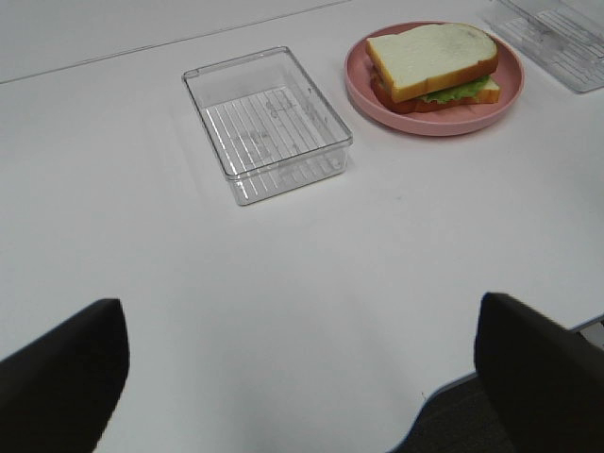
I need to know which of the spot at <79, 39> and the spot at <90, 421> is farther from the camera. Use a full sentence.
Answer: Between the spot at <79, 39> and the spot at <90, 421>, the greater distance from the camera belongs to the spot at <79, 39>.
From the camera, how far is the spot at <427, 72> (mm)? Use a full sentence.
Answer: The estimated depth of the spot at <427, 72> from the camera is 517 mm.
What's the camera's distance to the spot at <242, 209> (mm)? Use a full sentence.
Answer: The spot at <242, 209> is at a depth of 468 mm.
